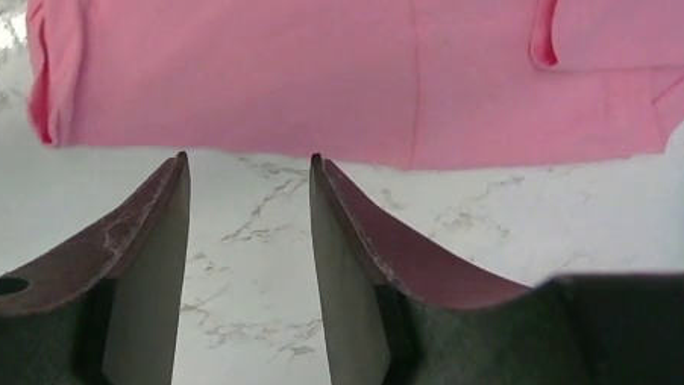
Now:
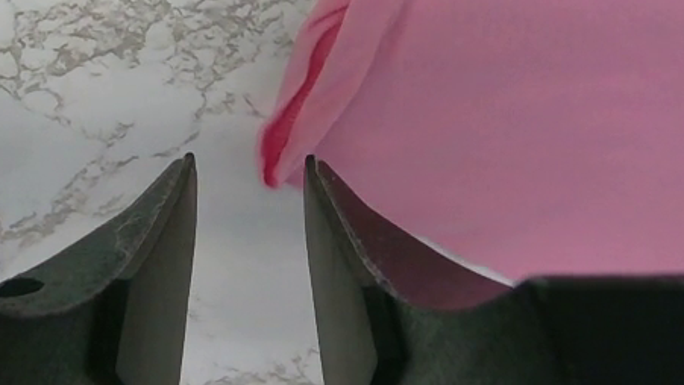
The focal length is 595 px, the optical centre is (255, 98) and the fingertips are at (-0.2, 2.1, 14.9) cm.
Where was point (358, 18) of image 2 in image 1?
[54, 0]
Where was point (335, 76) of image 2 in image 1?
[57, 49]
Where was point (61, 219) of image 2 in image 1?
out of view
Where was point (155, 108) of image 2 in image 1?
out of view
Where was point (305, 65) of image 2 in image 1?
[40, 50]
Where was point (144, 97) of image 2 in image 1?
out of view
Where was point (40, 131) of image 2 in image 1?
out of view
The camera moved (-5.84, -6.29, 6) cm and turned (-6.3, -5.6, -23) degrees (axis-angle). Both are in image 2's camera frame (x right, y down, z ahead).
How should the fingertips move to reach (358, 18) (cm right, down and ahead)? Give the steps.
Match in image 1: (54, 0)
Lens distortion: small
Without the rotation = (54, 0) rotated by (6.3, 5.6, 23) degrees = (177, -124)
Disparity in x = 177 - 358 = -181 px
Pixels from centre = 177 - 255 = -78 px
Depth = (focal length * move right - pixels from centre * move ahead) / disparity = (595 * (-5.84) - (-78) * 6) / (-181) = (-3474.8 - (-468)) / (-181) = -3006.8 / (-181) = 16.6 cm
Right of the camera = (x - centre x) * depth / focal length = (358 - 255) * 16.6 / 595 = 2.9 cm
Down from the camera = (y - centre y) * depth / focal length = (18 - 98) * 16.6 / 595 = -2.2 cm
Offset = (right, down, depth) - fingertips = (2.9, -2.2, 16.6) - (-0.2, 2.1, 14.9) = (3.1, -4.3, 1.7) cm
Between the fingers? no
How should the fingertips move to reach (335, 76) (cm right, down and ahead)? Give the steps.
Match in image 1: (57, 49)
Lens distortion: small
Without the rotation = (57, 49) rotated by (6.3, 5.6, 23) degrees = (162, -76)
Disparity in x = 162 - 335 = -173 px
Pixels from centre = 162 - 255 = -93 px
Depth = (focal length * move right - pixels from centre * move ahead) / disparity = (595 * (-5.84) - (-93) * 6) / (-173) = (-3474.8 - (-558)) / (-173) = -2916.8 / (-173) = 16.9 cm
Right of the camera = (x - centre x) * depth / focal length = (335 - 255) * 16.9 / 595 = 2.3 cm
Down from the camera = (y - centre y) * depth / focal length = (76 - 98) * 16.9 / 595 = -0.6 cm
Offset = (right, down, depth) - fingertips = (2.3, -0.6, 16.9) - (-0.2, 2.1, 14.9) = (2.5, -2.7, 2.0) cm
Between the fingers? no
